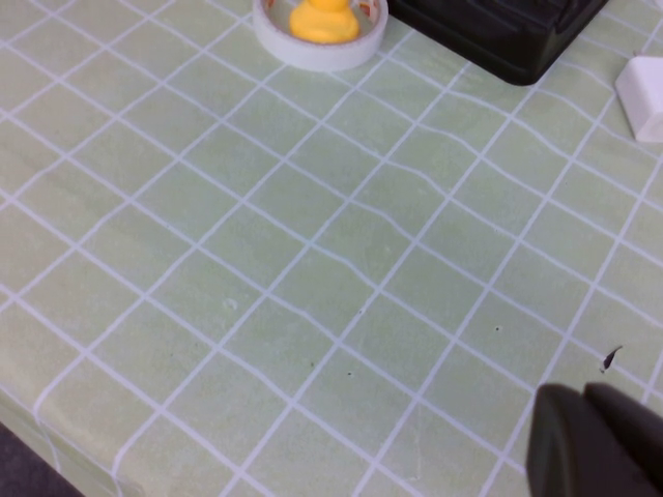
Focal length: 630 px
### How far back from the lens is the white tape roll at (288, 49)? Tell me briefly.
16.2 inches from the camera.

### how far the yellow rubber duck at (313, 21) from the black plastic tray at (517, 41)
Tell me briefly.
roughly 5.3 inches

